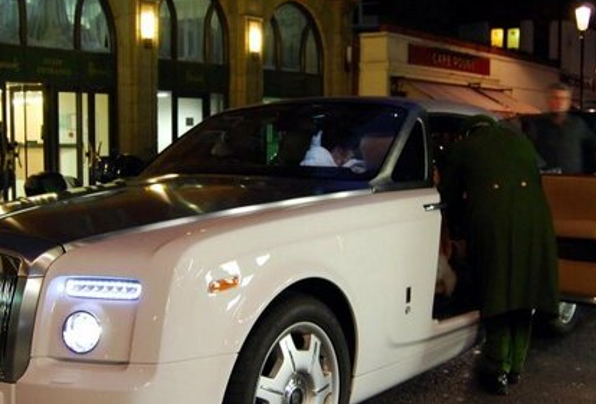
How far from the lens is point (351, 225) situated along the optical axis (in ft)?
15.0

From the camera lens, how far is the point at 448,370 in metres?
6.52

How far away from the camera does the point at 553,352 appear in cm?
703

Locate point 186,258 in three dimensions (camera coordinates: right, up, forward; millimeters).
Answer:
(-402, -202, 3607)

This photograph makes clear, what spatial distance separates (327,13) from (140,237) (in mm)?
20578

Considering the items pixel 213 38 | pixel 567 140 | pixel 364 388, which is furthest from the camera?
pixel 213 38

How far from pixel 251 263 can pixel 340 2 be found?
20.7 metres

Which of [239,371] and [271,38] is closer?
[239,371]

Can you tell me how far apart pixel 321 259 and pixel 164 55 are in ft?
50.3

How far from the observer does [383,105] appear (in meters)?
5.62

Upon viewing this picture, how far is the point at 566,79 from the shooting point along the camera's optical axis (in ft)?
126

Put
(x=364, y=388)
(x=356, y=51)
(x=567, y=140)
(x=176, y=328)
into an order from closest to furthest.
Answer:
(x=176, y=328), (x=364, y=388), (x=567, y=140), (x=356, y=51)

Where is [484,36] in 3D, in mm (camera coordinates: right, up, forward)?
(7171, 6360, 38994)

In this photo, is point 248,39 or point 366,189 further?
point 248,39

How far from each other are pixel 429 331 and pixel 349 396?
87 cm

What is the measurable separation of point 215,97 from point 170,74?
1.60 metres

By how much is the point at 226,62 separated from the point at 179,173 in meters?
15.3

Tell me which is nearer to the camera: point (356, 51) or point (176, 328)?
point (176, 328)

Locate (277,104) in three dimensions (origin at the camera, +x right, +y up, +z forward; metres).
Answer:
(-0.12, 0.58, 5.97)

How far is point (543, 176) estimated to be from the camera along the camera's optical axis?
21.4 ft

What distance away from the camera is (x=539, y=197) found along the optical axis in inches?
226

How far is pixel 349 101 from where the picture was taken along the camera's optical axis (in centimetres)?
578

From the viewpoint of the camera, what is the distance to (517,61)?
33.9 meters
